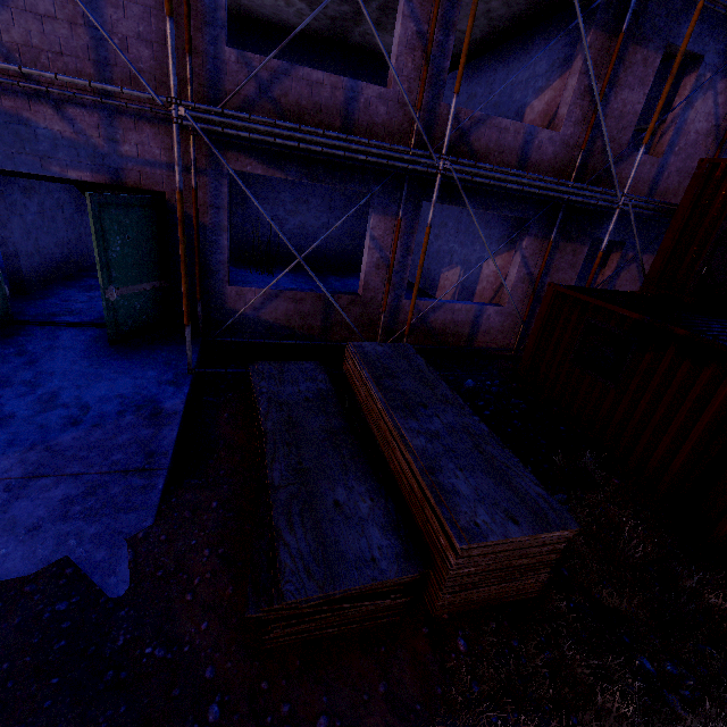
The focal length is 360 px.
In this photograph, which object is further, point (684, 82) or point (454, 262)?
point (454, 262)

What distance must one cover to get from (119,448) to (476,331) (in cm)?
824

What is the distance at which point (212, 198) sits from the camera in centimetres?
690

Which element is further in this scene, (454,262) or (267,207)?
(267,207)

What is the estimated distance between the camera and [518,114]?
9.90m

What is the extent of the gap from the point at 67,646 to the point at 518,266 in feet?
33.2

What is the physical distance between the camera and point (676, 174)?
925cm

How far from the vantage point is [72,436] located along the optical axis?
483 cm

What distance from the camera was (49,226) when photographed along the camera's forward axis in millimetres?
9086

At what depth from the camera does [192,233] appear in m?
7.06

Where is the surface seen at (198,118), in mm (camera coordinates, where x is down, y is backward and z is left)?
(-3704, -5500, 2501)

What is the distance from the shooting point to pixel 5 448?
4504mm

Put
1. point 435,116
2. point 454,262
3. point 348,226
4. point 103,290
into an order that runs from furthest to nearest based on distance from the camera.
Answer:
point 348,226
point 454,262
point 435,116
point 103,290

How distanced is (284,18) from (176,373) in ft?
38.7

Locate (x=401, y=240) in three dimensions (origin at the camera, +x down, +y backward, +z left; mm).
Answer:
(-2771, -8172, -855)

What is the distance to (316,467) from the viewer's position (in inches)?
165

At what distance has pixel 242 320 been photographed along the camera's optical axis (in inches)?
317

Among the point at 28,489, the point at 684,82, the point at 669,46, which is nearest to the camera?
the point at 28,489

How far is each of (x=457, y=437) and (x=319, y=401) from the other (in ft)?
7.09

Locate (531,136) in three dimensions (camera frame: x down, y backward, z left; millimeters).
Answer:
(-4936, -7918, -3650)

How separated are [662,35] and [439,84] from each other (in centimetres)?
516

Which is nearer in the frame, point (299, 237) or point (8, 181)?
point (8, 181)

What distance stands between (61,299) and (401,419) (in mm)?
8638
